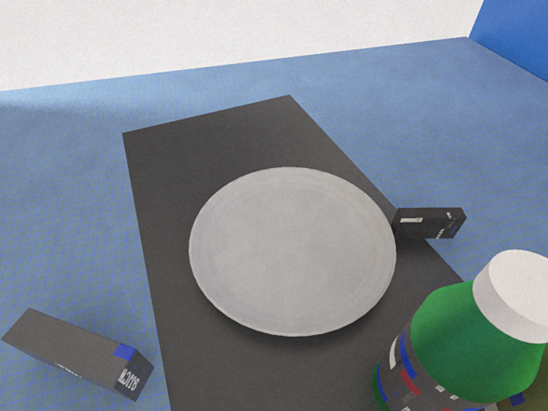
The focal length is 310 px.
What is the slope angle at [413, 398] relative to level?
90 degrees.
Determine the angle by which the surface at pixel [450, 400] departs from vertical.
0 degrees.
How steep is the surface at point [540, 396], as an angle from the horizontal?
90 degrees.
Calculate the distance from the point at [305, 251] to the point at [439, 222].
12.4 centimeters.
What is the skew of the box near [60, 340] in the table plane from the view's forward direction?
71 degrees.
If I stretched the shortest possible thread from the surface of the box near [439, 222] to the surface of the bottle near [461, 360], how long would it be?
10.5 centimeters.
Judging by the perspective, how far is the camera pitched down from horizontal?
48 degrees.
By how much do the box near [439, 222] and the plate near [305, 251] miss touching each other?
0.5 centimeters.
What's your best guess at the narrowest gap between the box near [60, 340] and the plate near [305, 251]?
5.7 centimeters.
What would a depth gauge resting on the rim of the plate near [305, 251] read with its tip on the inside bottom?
1.2 centimeters.
